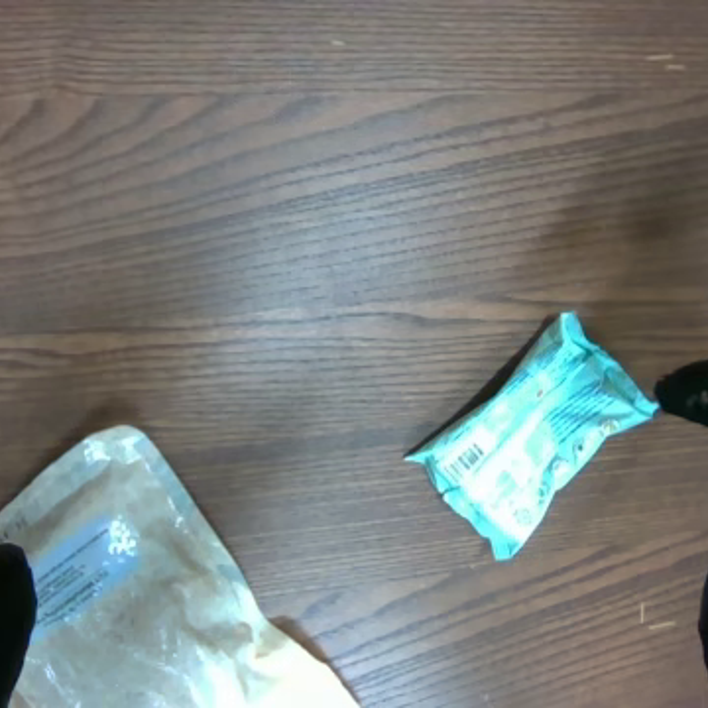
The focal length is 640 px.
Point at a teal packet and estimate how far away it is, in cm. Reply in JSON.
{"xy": [514, 451], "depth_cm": 37.4}
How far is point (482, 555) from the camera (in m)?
0.389
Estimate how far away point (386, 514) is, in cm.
37.6
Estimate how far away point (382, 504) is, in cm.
37.6
